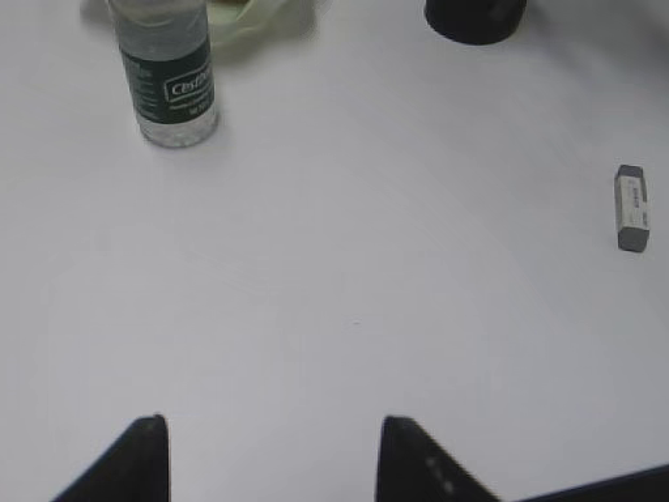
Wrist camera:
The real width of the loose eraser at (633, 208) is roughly 20 mm.
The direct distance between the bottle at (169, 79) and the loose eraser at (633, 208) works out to 309 mm.
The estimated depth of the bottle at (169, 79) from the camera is 411 mm.
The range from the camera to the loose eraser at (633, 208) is 418 mm.
